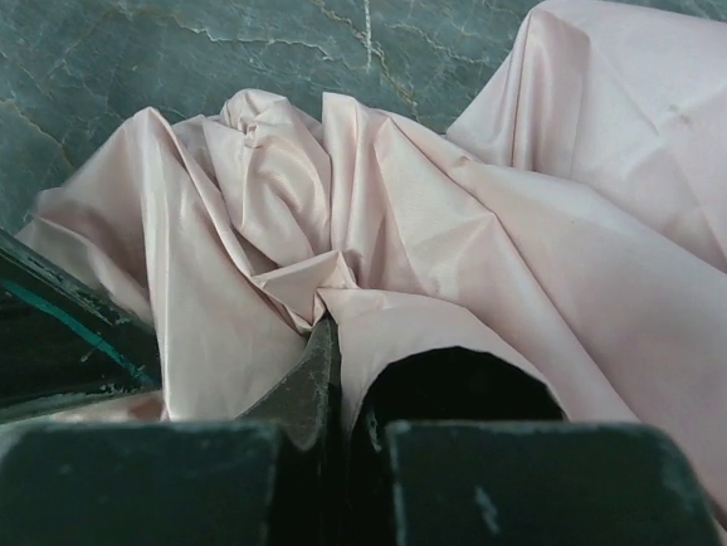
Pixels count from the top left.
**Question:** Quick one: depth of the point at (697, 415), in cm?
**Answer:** ~13.4cm

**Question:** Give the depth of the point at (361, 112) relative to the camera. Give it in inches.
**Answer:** ~6.0in

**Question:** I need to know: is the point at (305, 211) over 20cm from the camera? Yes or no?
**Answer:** no

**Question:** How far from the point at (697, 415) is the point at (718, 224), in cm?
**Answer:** ~5.3cm

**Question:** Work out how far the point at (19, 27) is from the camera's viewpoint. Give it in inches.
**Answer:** ~8.2in

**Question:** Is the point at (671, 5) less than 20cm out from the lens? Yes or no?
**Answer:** yes

